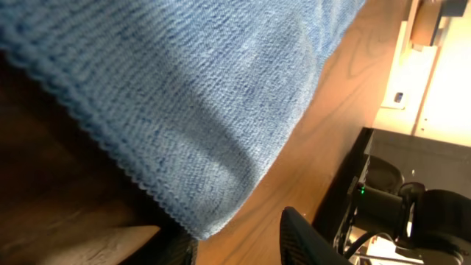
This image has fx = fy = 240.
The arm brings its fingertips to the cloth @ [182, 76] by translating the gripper 1.5 cm left, 5.6 cm up and 0.2 cm back.
